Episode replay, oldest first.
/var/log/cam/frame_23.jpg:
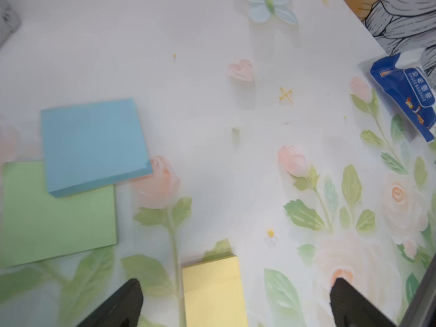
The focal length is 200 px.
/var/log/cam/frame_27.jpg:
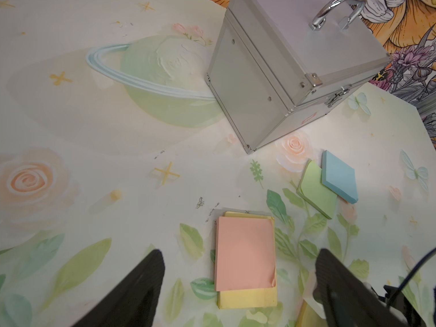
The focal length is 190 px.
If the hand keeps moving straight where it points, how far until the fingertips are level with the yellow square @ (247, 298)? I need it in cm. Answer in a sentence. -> Ignoring sideways offset, the yellow square @ (247, 298) is ahead of the fingertips along the approach axis by 7.0 cm.
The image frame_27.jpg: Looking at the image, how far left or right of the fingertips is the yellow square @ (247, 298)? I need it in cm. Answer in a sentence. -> The left-right offset of the yellow square @ (247, 298) with respect to the end effector is 0.6 cm right.
